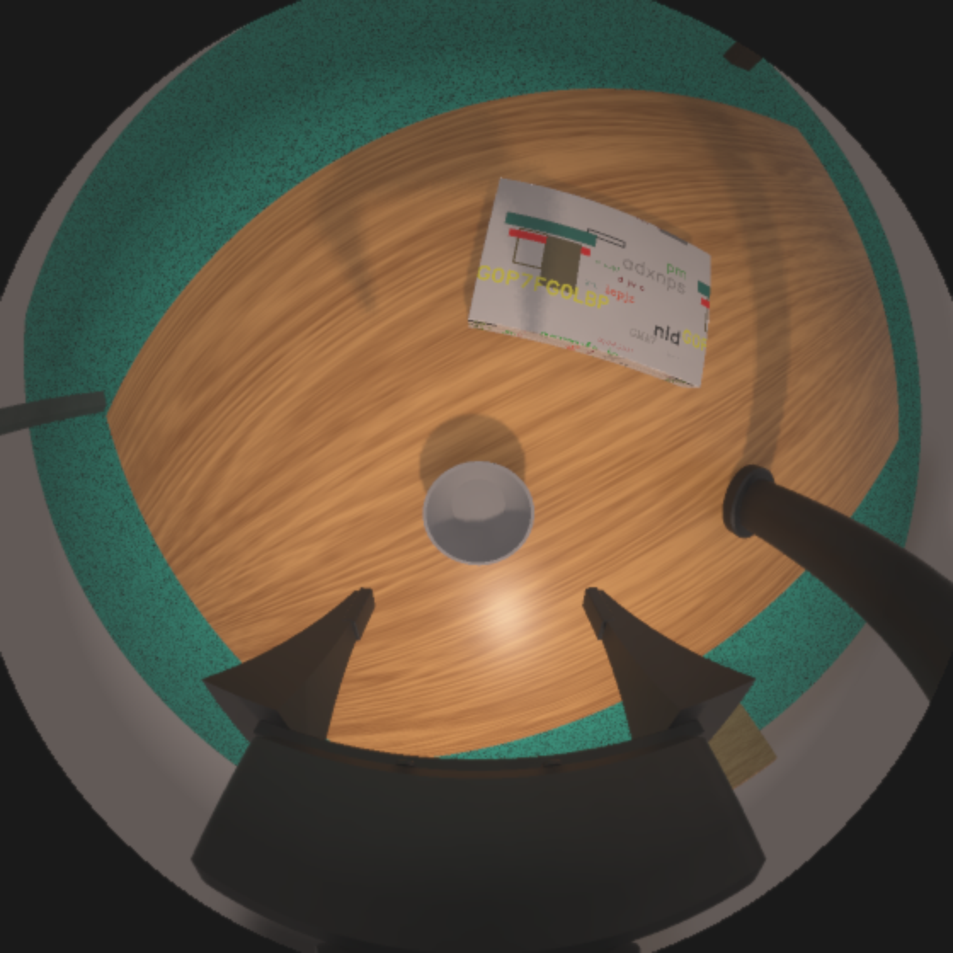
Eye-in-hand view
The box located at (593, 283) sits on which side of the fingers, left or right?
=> Right.
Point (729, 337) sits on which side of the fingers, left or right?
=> Right.
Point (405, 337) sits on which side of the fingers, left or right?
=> Left.
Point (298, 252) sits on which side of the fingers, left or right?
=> Left.
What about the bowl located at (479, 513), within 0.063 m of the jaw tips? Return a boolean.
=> False
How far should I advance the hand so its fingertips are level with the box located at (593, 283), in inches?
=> Around 4.7 in.
